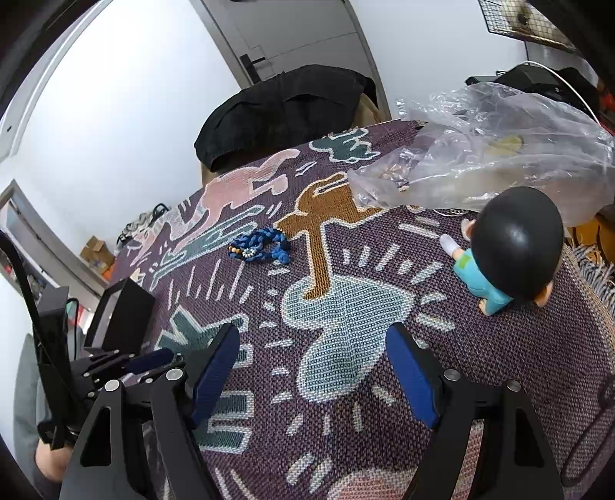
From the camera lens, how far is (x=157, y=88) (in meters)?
1.011

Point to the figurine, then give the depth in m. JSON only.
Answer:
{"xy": [507, 249], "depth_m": 0.089}

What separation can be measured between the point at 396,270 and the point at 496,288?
0.091 metres

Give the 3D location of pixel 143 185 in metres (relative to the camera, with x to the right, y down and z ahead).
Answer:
(-1.378, -0.650, 1.517)

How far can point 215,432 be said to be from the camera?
150 millimetres

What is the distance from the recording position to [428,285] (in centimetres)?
16.9

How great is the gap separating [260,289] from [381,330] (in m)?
0.128

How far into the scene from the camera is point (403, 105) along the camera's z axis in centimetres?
22.8

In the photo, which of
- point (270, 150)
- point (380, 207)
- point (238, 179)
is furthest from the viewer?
point (270, 150)

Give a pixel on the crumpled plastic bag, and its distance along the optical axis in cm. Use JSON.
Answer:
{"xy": [480, 154], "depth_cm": 12.9}

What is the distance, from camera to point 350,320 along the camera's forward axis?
177mm

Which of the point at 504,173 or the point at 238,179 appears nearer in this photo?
the point at 504,173

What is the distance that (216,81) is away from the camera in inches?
43.47

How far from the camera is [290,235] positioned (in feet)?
0.889

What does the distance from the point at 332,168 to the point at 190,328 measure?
0.952 feet

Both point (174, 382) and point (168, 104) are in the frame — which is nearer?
point (174, 382)

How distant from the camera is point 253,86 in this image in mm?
528

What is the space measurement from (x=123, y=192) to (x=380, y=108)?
216.6 centimetres

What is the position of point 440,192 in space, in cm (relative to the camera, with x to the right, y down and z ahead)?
(9.4, -5.3, 14.9)
